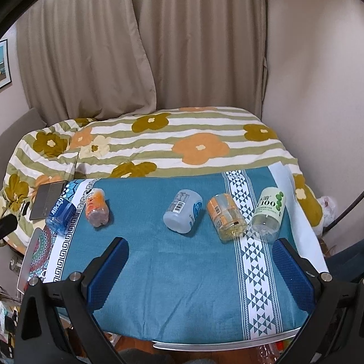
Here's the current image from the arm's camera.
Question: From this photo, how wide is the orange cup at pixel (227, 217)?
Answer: 2.2 inches

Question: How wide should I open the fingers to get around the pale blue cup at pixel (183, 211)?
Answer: 2.2 inches

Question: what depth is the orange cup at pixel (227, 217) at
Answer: 12.3 inches

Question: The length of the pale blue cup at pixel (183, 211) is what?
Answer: 3.6 inches

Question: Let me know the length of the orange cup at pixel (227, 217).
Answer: 3.7 inches

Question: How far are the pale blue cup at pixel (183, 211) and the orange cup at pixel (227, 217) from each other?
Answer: 3.2 inches

